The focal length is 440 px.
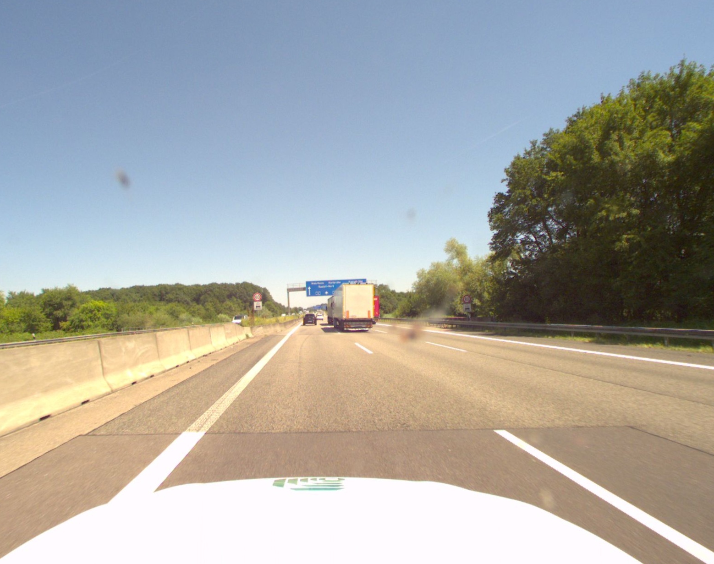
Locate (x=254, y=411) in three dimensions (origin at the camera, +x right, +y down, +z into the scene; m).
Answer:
(-1.66, 2.05, 6.83)

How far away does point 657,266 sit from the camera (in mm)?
24375

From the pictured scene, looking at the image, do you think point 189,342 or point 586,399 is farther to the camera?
point 189,342

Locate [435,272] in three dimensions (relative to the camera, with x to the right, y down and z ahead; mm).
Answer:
(10642, -1221, 64966)

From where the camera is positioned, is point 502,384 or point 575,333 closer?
point 502,384

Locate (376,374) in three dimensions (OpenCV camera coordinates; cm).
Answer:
(43, 232, 1128)

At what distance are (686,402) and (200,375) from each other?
9.95m

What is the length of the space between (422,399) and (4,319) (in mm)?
50360

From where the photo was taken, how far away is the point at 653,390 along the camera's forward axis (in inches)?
352

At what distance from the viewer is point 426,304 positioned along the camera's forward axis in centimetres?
6889

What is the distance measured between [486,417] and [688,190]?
91.3ft

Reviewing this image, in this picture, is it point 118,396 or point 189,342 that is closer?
point 118,396

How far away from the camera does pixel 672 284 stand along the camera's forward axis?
23.5 m

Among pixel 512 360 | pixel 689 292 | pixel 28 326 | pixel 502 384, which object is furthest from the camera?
pixel 28 326

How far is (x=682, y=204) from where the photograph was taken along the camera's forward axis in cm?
2838

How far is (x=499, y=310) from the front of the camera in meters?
42.7

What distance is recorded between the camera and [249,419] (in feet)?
20.5

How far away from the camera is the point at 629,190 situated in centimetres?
2753

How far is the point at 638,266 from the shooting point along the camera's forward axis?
25304mm

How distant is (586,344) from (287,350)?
12543 mm

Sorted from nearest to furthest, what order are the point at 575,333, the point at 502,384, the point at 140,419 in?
the point at 140,419 < the point at 502,384 < the point at 575,333

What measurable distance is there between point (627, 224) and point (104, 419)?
27.1 m

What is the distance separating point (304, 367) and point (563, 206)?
22501 mm
